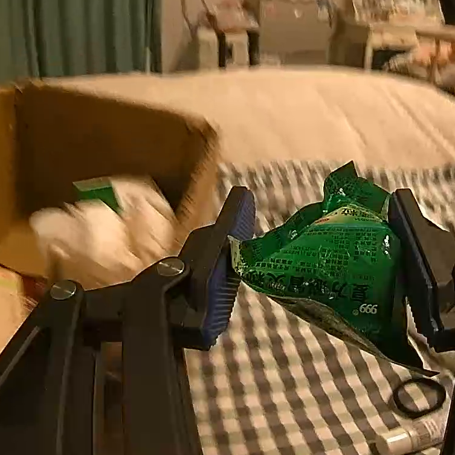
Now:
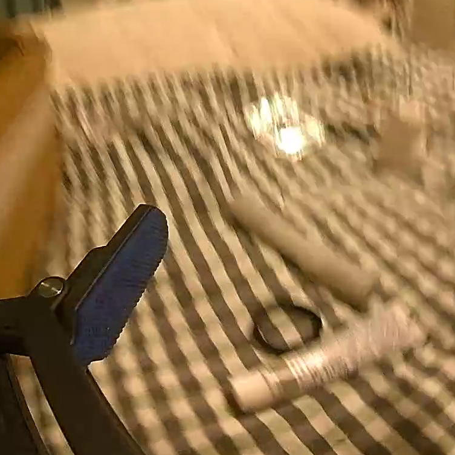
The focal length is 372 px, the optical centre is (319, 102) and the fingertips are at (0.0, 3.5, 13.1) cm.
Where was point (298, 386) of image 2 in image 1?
[430, 440]
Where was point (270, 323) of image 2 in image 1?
[405, 393]
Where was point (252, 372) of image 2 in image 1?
[398, 429]
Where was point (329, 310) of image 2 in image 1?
[451, 384]
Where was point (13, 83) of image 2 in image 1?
[205, 178]
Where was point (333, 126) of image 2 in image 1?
[451, 223]
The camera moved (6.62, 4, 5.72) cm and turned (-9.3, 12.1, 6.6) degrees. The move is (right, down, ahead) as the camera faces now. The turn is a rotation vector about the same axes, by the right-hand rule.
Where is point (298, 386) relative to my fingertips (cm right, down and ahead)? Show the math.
Match in image 1: (430, 440)
Lens distortion: too large to triangulate
Depth ≈ 14.4 cm
Right of the camera ≈ -1.0 cm
Down from the camera ≈ 14.0 cm
From the fingertips = (right, down, depth) - fingertips = (-1.0, 14.0, 14.4) - (0.0, 3.5, 13.1) = (-1.0, 10.5, 1.3) cm
Would the fingertips close on that exact spot? no
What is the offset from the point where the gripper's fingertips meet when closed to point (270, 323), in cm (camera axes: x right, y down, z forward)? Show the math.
Match in image 1: (405, 393)
Lens distortion: too large to triangulate
Depth ≈ 18.9 cm
Right of the camera ≈ -2.9 cm
Down from the camera ≈ 13.0 cm
From the fingertips = (right, down, depth) - fingertips = (-2.9, 13.0, 18.9) - (0.0, 3.5, 13.1) = (-2.9, 9.5, 5.8) cm
Would the fingertips close on that exact spot? no
